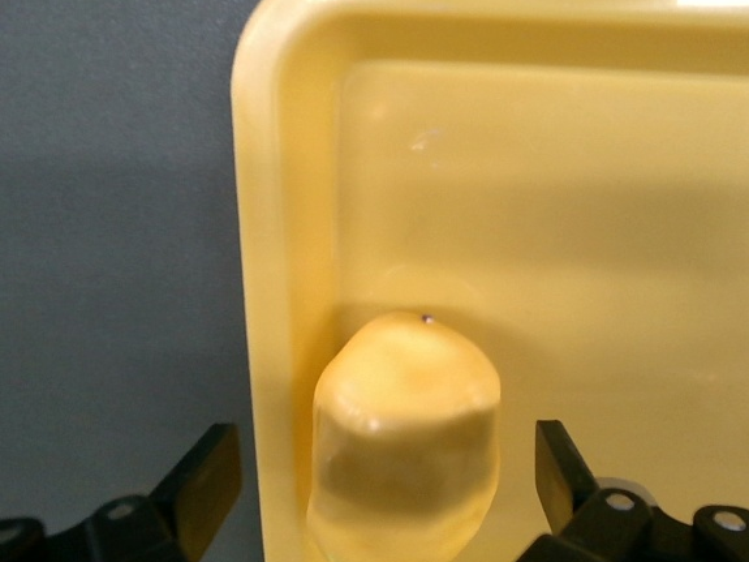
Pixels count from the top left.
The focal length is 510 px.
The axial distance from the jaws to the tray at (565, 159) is 0.018 metres.
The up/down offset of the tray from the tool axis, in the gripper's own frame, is 0.097 metres up.
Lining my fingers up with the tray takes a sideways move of 0.060 metres to the right.
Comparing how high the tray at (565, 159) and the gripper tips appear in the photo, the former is higher.
